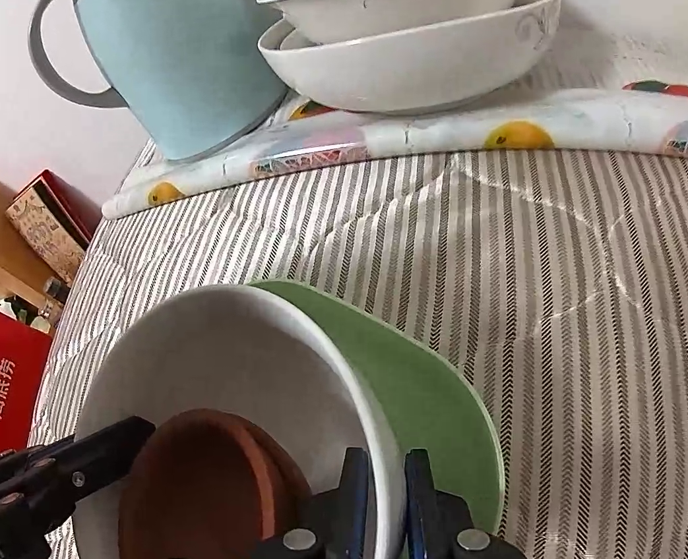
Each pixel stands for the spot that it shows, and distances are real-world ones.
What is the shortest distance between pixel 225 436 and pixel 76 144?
572 mm

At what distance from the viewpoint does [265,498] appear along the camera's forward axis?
0.09 m

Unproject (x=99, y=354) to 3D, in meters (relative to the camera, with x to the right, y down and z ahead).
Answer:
(-0.175, 0.044, 0.248)

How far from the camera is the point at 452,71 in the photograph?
0.18 metres

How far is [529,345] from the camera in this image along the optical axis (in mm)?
149

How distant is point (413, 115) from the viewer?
0.22 metres

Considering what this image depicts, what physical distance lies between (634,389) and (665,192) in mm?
115

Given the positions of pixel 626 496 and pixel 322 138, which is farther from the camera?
pixel 322 138

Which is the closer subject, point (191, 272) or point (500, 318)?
point (500, 318)

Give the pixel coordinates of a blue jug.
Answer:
(167,42)

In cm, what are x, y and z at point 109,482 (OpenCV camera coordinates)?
(-8.6, 6.6, 11.3)

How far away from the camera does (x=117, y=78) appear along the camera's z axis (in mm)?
252

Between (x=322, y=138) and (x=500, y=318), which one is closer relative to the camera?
(x=500, y=318)

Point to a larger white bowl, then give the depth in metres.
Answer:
(411,68), 0.180 metres

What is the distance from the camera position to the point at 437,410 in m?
0.11

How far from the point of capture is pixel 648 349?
129 millimetres

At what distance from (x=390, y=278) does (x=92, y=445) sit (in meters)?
0.14

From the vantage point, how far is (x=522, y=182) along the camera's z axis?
0.640 feet

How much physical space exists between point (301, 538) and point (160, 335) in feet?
0.29
